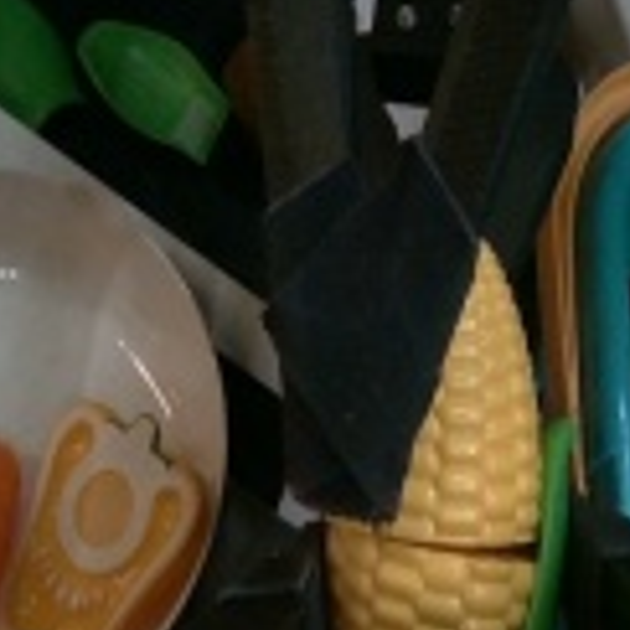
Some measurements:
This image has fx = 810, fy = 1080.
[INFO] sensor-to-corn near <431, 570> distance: 10.7 centimeters.
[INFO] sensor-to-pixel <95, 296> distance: 24.4 centimeters.
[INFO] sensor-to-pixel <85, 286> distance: 24.4 centimeters.
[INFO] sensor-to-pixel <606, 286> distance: 18.6 centimeters.
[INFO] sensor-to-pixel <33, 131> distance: 29.6 centimeters.
